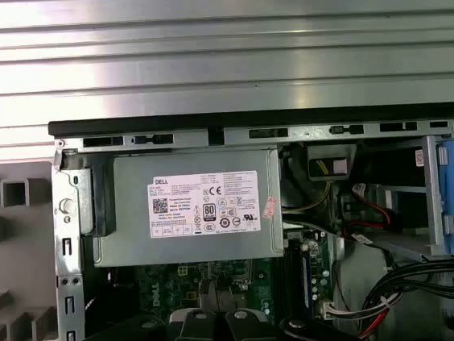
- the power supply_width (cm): 7.7
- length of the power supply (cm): 11.4
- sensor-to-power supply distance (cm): 22.4
